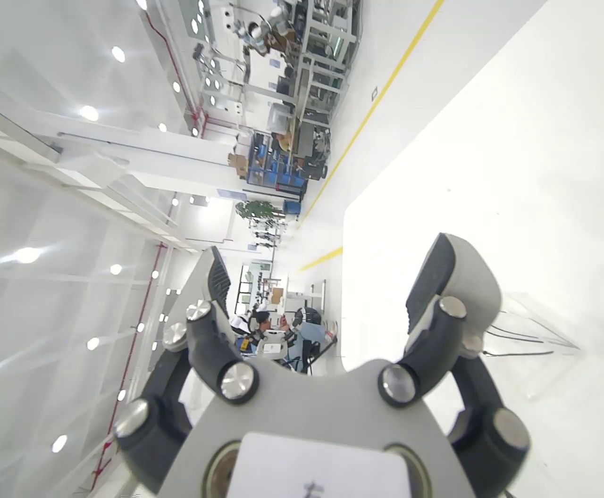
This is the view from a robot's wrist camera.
| the spot at [150, 136] observed depth | 4.91m |
| the spot at [452, 275] depth | 0.08m |
| camera-to-spot at [320, 112] distance | 4.01m |
| lens-to-spot at [324, 78] distance | 3.66m |
